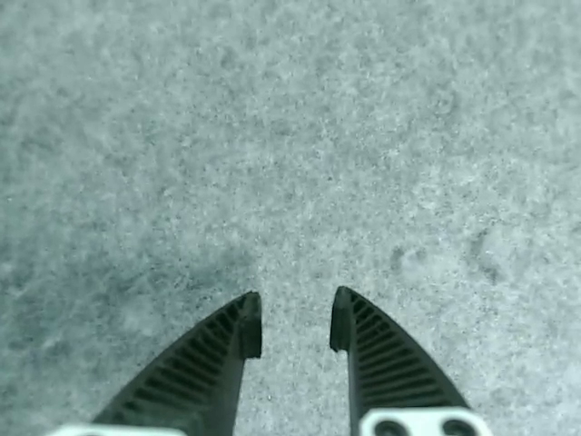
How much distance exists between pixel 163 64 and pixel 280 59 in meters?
0.046

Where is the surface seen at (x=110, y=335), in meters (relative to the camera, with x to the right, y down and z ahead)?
(-0.073, 0.045, 0.157)

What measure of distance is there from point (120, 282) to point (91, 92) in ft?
0.243

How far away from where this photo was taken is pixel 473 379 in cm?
17.3

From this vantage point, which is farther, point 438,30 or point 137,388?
point 438,30

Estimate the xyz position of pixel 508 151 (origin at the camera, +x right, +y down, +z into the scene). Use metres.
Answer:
(0.090, -0.029, 0.177)

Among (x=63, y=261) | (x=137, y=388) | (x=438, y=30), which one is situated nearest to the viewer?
(x=137, y=388)

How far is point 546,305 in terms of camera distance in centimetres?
17.8

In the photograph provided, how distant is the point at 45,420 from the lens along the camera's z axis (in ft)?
0.502

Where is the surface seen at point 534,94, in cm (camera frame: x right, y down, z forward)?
(10.2, -5.4, 17.9)

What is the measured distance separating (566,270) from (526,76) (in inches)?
3.39

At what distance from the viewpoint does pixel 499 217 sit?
0.176 meters

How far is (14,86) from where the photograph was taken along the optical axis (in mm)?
154

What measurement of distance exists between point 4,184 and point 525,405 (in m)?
0.228

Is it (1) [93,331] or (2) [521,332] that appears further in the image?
(2) [521,332]

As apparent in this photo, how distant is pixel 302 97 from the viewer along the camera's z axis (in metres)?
0.167

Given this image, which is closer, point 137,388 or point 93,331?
point 137,388

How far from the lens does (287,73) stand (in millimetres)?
167

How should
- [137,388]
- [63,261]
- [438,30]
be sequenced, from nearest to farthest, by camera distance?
1. [137,388]
2. [63,261]
3. [438,30]

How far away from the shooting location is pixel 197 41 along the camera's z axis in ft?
0.536

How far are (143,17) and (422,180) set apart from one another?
130mm

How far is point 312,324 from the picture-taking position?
0.167m

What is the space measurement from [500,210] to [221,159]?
11.9cm
